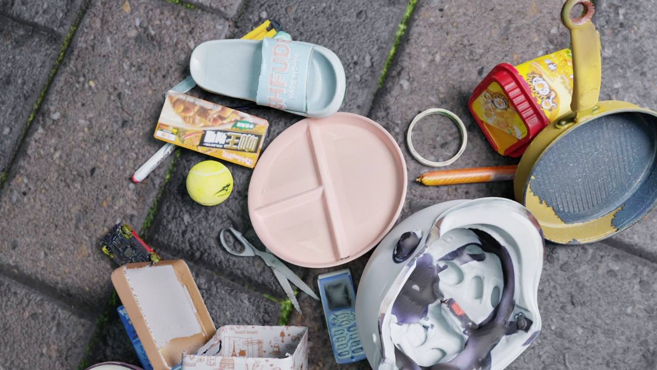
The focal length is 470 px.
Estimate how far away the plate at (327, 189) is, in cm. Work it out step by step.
Edges: (248, 189), (406, 189)
Actual span across the line of sight ≈ 22.0 cm
Apparent span = 406 − 248 = 158 px
Depth = focal length × actual span / apparent span = 470 × 22.0 / 158 = 65.4 cm
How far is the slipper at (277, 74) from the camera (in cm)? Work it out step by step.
Edges: (193, 51), (345, 89)
Actual span across the line of sight ≈ 22.5 cm
Apparent span = √((345 − 193)² + (89 − 51)²) = 157 px
Depth = focal length × actual span / apparent span = 470 × 22.5 / 157 = 67.4 cm
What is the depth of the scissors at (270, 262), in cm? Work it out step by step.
Edges: (231, 227), (314, 299)
Actual span across the line of sight ≈ 16.1 cm
Apparent span = √((314 − 231)² + (299 − 227)²) = 110 px
Depth = focal length × actual span / apparent span = 470 × 16.1 / 110 = 68.8 cm
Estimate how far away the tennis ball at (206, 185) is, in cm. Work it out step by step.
Edges: (186, 183), (233, 183)
Actual span across the line of sight ≈ 6.9 cm
Apparent span = 233 − 186 = 47 px
Depth = focal length × actual span / apparent span = 470 × 6.9 / 47 = 69.0 cm
